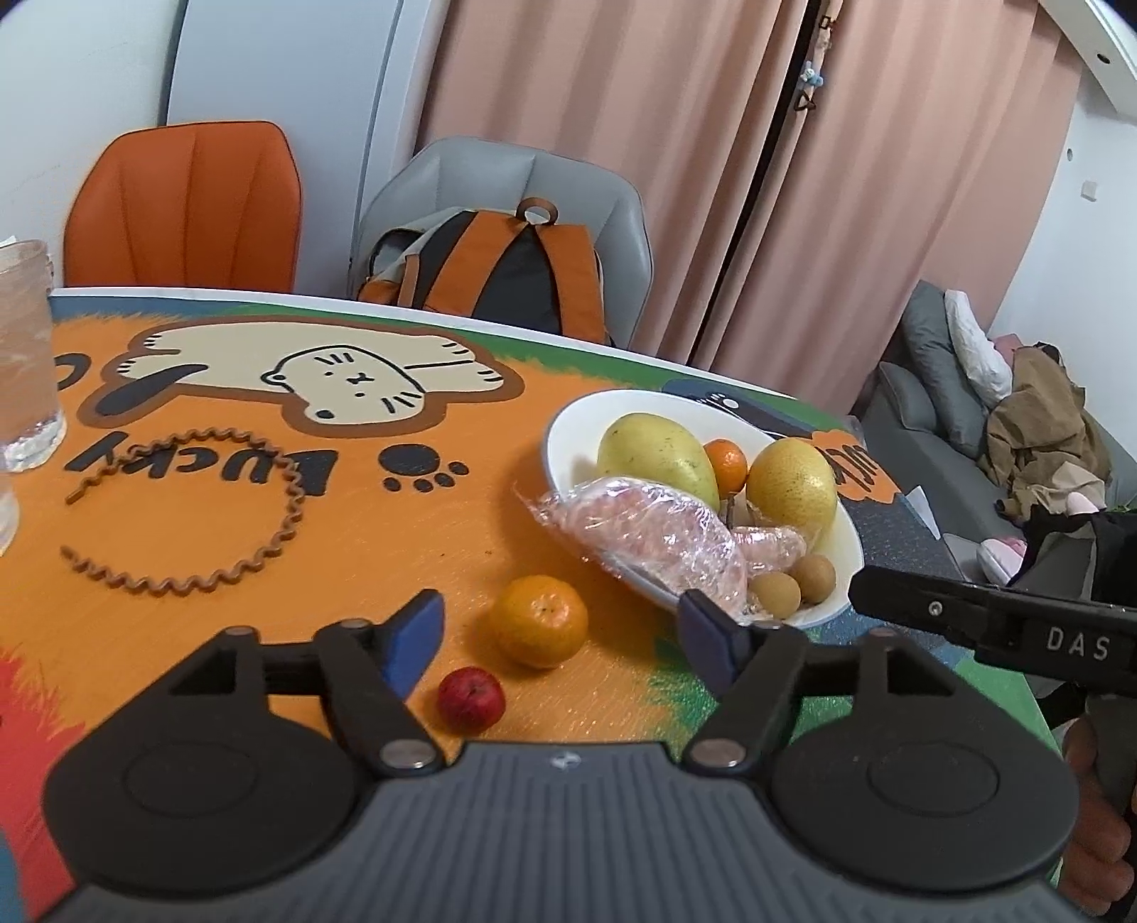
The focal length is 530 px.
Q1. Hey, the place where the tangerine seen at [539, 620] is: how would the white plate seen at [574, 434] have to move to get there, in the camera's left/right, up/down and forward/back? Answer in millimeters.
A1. 16 millimetres left / 81 millimetres down / 108 millimetres back

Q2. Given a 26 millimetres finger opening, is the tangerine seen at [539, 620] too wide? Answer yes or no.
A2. Yes

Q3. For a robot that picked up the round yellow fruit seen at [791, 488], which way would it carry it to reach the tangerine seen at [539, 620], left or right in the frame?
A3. Left

